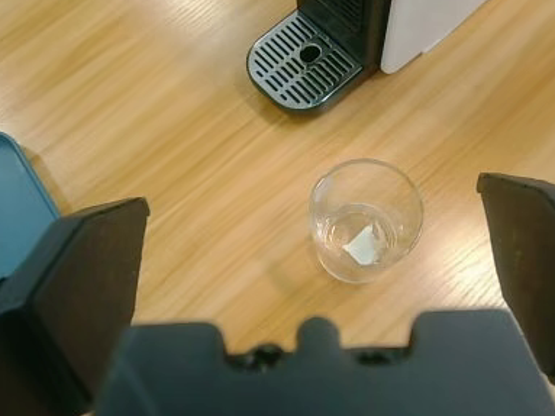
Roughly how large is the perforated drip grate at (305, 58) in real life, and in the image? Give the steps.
Real size ≈ 7.3 cm
Opposite edges: (269, 95), (328, 36)
Apparent size = √((328 - 269)² + (95 - 36)²) = 83 px
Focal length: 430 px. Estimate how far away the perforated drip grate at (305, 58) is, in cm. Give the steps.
Distance = focal length · real size / apparent size = 430 · 7.3 / 83 = 37.8 cm
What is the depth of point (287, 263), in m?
0.342
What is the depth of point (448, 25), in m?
0.381
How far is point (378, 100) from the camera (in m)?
0.379
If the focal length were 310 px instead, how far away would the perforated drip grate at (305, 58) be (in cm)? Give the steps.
Distance = focal length · real size / apparent size = 310 · 7.3 / 83 = 27.3 cm
